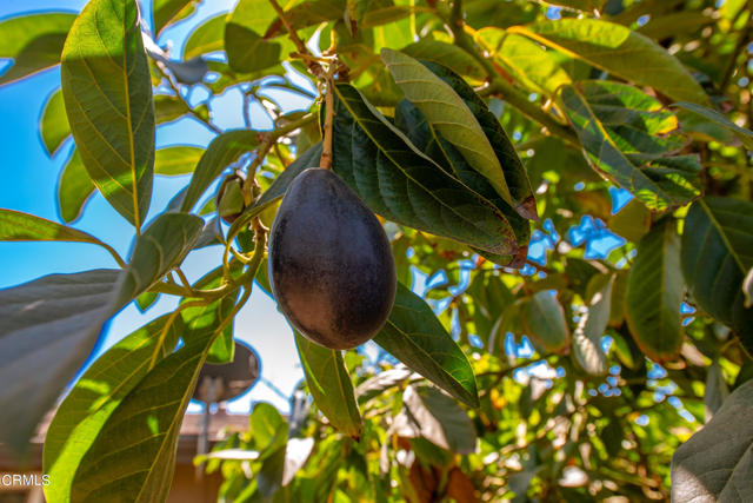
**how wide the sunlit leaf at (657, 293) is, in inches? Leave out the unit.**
1.9

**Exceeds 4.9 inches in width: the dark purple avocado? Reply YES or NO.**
NO

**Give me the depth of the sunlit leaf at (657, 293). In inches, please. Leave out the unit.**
25.1

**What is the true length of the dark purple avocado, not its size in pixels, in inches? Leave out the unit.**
3.8

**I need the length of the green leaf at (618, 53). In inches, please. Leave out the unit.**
6.5

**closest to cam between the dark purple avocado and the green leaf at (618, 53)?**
dark purple avocado

